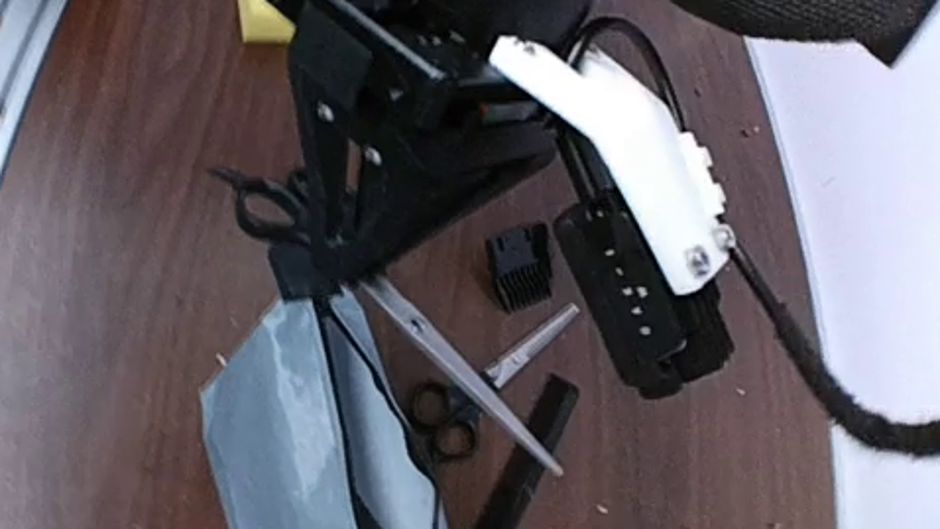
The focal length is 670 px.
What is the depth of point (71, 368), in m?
0.341
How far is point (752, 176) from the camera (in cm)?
60.2
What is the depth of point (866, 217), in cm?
54.6
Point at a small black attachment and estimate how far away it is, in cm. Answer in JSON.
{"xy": [518, 254], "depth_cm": 44.8}
